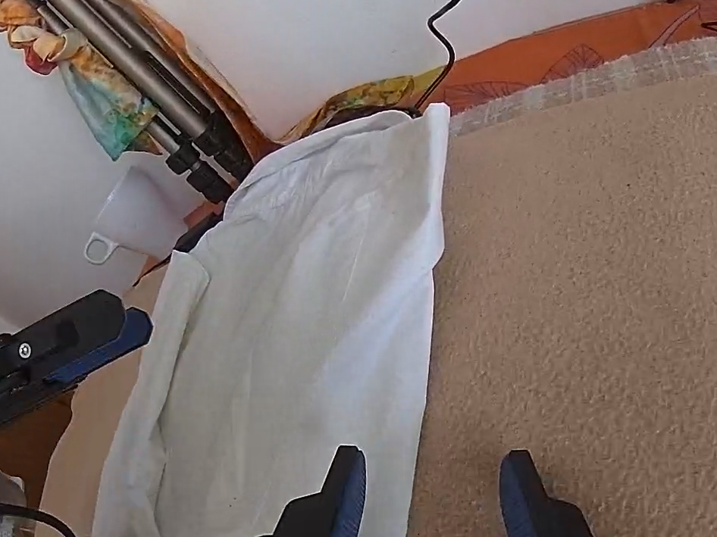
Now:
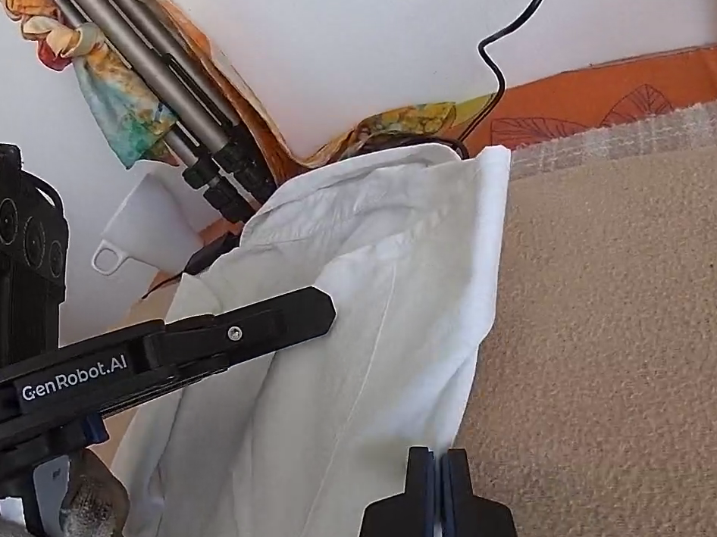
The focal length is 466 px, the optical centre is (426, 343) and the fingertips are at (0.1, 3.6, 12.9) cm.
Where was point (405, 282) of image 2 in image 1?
[374, 228]
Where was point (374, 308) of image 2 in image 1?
[347, 254]
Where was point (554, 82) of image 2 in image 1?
[500, 49]
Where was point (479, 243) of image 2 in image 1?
[429, 188]
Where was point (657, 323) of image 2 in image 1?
[581, 235]
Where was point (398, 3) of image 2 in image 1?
out of view
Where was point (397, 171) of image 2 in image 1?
[360, 137]
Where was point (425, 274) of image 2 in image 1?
[390, 220]
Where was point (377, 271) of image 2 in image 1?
[350, 222]
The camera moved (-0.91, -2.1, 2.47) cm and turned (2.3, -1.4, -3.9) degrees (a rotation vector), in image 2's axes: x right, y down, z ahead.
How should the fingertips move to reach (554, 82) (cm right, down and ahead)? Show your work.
Match in image 1: (500, 49)
Lens distortion: too large to triangulate
Estimated depth ≈ 23.9 cm
Right of the camera ≈ 7.7 cm
Down from the camera ≈ -15.6 cm
Offset = (right, down, depth) − fingertips = (7.7, -15.6, 23.9) − (0.1, 3.6, 12.9) = (7.6, -19.2, 11.0) cm
Would the fingertips close on that exact spot? no
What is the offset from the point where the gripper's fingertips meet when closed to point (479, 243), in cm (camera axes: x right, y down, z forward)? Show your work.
Match in image 1: (429, 188)
Lens distortion: too large to triangulate
Estimated depth ≈ 14.7 cm
Right of the camera = (x − centre x) × depth ÷ focal length = (479 − 426) × 14.7 ÷ 466 = 1.7 cm
Down from the camera = (y − centre y) × depth ÷ focal length = (243 − 343) × 14.7 ÷ 466 = -3.2 cm
Offset = (right, down, depth) − fingertips = (1.7, -3.2, 14.7) − (0.1, 3.6, 12.9) = (1.6, -6.8, 1.8) cm
Would the fingertips close on that exact spot? no
